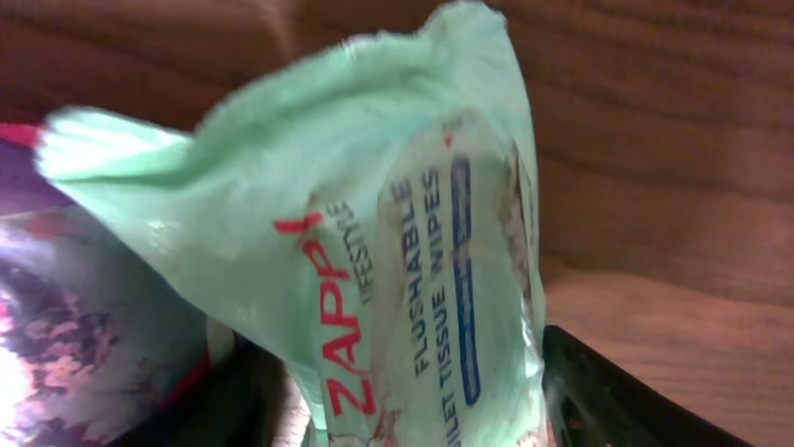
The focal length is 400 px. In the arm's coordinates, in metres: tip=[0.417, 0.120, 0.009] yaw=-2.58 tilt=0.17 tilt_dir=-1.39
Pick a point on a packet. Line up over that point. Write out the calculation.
Packet: pixel (329, 217)
Going straight down, the gripper lands at: (392, 369)
Error right in the picture ≈ -0.011 m
Error up in the picture ≈ 0.042 m
Picture right, in the arm's axes = (cos(yaw), sin(yaw)) = (cos(-2.58), sin(-2.58)) = (-0.846, -0.533)
Picture up, in the arm's axes = (-sin(yaw), cos(yaw)) = (0.533, -0.846)
Move = error right × picture right + error up × picture up = -0.011 × (-0.846, -0.533) + 0.042 × (0.533, -0.846) = (0.032, -0.030) m
Goal = tip + move = (0.417, 0.120) + (0.032, -0.030) = (0.449, 0.090) m
Length of the move = √(0.032² + (-0.030)²) = 0.044 m
Already lined up (within 0.02 m)? 0.044 ≥ 0.02, so no
